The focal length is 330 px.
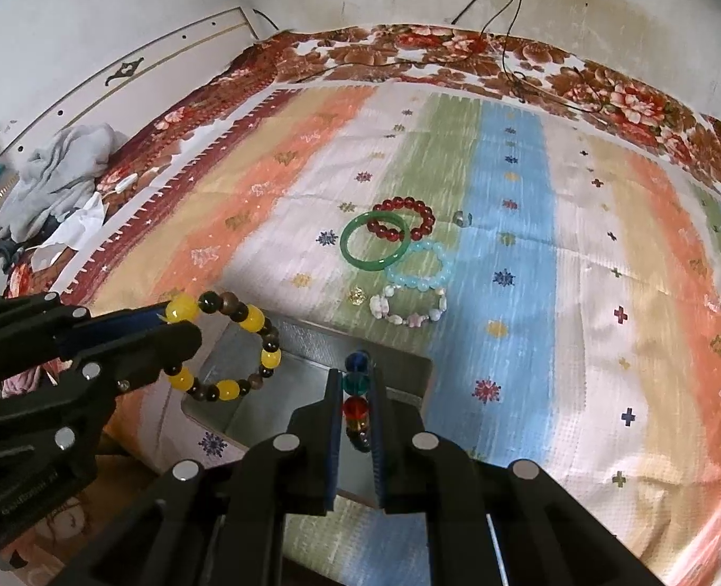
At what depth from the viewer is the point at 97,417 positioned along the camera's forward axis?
72 mm

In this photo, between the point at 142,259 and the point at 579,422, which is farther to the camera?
the point at 142,259

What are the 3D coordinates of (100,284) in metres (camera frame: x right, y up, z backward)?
(-0.351, 0.014, -0.336)

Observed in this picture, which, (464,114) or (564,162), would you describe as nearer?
(564,162)

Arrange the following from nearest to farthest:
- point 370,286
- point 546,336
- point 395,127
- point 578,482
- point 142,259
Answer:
point 578,482 → point 546,336 → point 370,286 → point 142,259 → point 395,127

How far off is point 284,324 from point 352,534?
6.38 inches

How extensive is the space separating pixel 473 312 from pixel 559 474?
0.529ft

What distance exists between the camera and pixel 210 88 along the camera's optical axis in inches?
29.78

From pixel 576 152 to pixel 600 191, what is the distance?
4.74 inches

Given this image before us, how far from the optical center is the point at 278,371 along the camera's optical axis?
0.26 m

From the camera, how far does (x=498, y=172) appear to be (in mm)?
400

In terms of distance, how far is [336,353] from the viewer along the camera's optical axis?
0.758ft

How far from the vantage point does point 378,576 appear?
0.529 feet

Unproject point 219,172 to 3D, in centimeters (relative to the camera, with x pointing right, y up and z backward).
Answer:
(-22.8, 19.8, -46.9)

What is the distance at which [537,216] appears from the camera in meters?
0.34

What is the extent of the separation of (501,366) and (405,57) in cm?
85.2

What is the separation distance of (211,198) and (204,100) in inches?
20.08

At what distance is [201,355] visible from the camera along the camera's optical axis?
0.893 ft

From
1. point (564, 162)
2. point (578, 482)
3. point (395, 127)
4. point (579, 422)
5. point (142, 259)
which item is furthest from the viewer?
point (395, 127)

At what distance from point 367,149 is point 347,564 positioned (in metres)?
0.49

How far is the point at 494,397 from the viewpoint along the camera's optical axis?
0.757 feet

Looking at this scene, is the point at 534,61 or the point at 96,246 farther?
the point at 534,61

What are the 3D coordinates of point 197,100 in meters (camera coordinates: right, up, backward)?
(-0.453, 0.541, -0.709)
